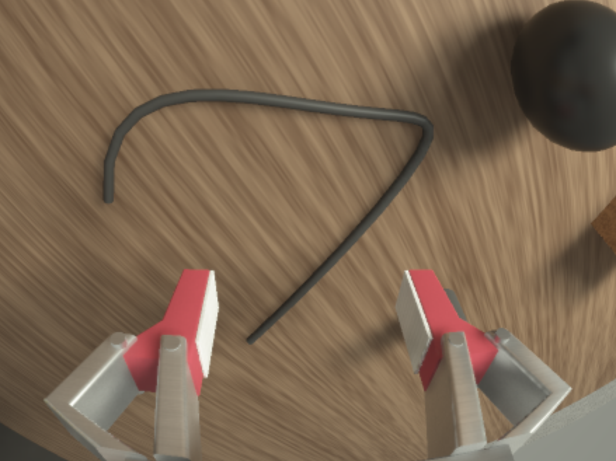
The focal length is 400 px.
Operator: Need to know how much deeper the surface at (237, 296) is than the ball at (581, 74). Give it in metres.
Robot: 0.118 metres
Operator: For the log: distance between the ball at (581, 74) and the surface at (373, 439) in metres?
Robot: 0.372 metres
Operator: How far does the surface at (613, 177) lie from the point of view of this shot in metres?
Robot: 0.187 metres
